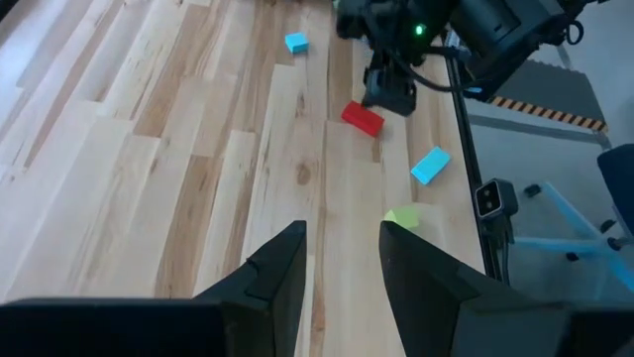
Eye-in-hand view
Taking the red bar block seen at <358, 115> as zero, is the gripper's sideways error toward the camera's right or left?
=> left
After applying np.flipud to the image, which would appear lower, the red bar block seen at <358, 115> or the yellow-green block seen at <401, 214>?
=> the red bar block
